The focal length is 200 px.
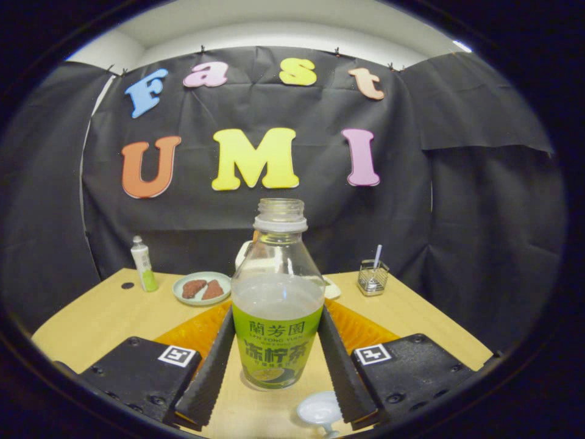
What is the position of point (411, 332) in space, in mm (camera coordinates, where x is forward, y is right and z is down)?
(328, 301, 308)

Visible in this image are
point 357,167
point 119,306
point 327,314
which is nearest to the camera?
point 327,314

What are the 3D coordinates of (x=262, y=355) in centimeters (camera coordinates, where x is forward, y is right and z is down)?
(9.5, -1.6, 10.0)

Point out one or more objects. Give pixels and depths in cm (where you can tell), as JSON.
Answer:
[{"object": "little wire mesh holder", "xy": [372, 277]}, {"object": "bottle", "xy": [277, 305], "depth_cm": 9.4}, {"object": "light green plate", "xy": [202, 288], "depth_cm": 54.8}, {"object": "wooden table", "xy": [84, 323]}, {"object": "small white cup", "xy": [320, 408]}]

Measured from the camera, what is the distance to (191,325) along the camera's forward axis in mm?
89

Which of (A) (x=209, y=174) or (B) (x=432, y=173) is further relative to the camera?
(B) (x=432, y=173)

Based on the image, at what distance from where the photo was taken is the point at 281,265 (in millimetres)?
104

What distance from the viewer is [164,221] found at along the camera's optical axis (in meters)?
0.66

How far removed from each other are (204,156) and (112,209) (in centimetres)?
51.4

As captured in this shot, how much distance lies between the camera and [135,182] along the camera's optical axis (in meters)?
0.62

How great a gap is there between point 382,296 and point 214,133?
0.93 metres

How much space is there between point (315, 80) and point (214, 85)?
496 millimetres

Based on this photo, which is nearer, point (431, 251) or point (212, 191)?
point (212, 191)

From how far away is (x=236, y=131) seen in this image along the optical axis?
706 millimetres

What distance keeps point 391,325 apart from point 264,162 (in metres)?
0.76

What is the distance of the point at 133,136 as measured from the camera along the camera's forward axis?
0.60 metres

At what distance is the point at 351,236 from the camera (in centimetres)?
80.9

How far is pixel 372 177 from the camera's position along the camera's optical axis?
802 millimetres
